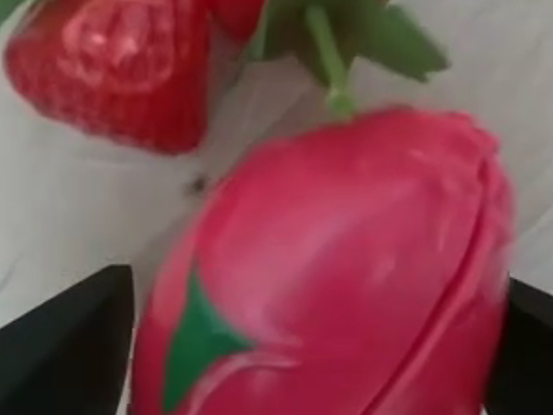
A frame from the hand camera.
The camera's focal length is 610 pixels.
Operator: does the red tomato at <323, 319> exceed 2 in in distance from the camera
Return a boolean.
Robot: True
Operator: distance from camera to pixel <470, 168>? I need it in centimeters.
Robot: 7.6
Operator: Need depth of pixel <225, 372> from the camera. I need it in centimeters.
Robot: 7.4
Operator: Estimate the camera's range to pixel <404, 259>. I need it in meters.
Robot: 0.072
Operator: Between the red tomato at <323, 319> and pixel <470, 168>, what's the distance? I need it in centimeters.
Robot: 2.6
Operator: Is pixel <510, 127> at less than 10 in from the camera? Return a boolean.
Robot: True
